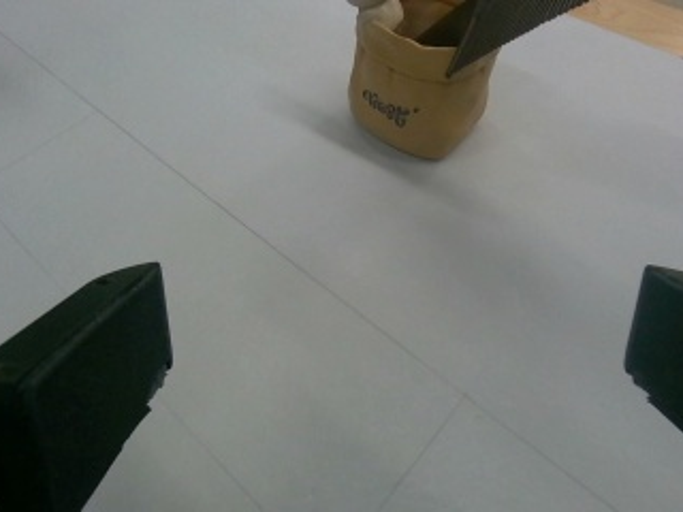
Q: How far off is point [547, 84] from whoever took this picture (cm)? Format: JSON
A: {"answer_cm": 31.6}
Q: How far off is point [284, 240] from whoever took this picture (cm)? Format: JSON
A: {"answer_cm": 26.0}
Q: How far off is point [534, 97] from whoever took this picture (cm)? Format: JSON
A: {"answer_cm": 31.0}
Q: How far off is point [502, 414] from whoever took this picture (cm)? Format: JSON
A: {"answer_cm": 20.3}
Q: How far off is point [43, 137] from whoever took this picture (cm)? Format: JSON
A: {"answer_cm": 31.6}
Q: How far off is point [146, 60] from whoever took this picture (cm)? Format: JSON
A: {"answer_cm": 35.5}
